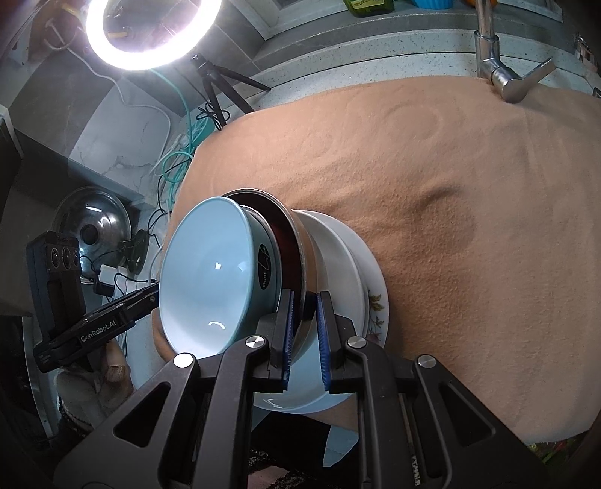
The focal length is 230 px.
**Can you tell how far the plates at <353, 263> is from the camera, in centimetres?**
16.1

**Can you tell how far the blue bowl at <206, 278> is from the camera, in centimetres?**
15.4

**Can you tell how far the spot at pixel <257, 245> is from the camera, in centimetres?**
12.1

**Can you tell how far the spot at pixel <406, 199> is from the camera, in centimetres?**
20.6

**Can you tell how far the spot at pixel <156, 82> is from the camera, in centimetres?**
45.6

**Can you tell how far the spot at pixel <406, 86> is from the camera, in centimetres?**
24.3

